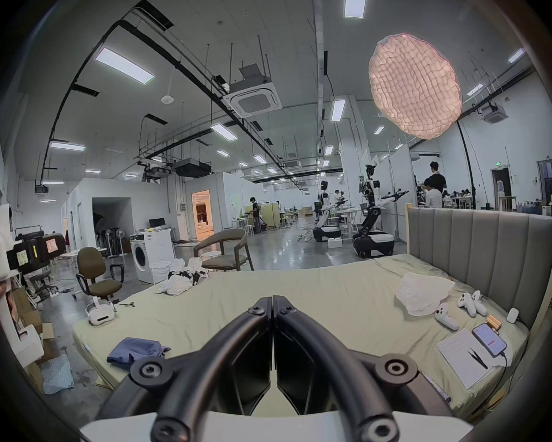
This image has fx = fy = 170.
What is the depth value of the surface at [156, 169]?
254.0 in.

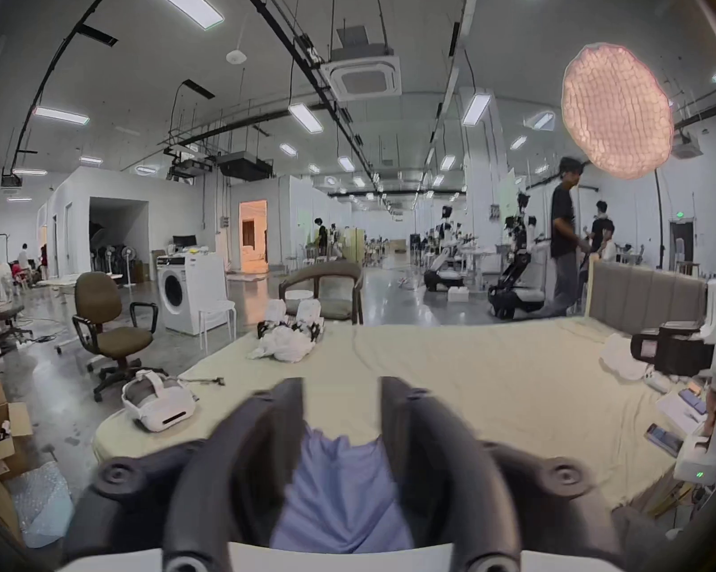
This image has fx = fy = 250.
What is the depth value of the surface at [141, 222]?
205.5 in.

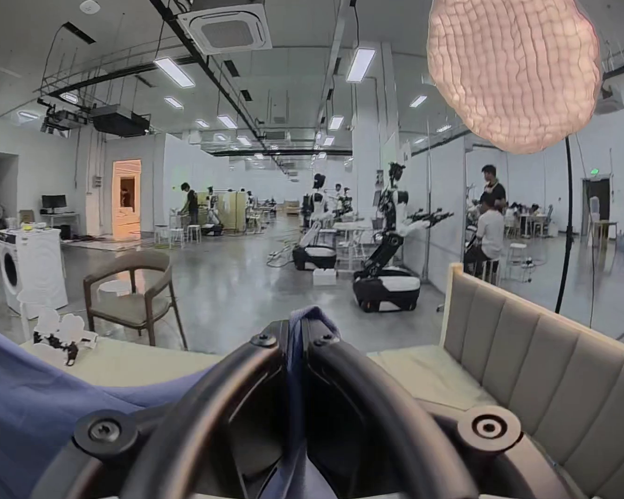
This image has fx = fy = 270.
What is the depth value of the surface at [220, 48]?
108.3 in.

